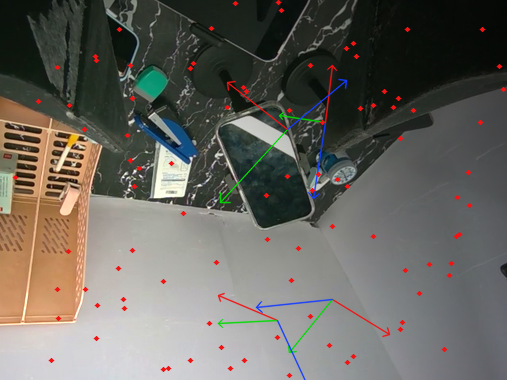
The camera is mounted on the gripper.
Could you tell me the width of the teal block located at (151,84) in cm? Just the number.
5.6
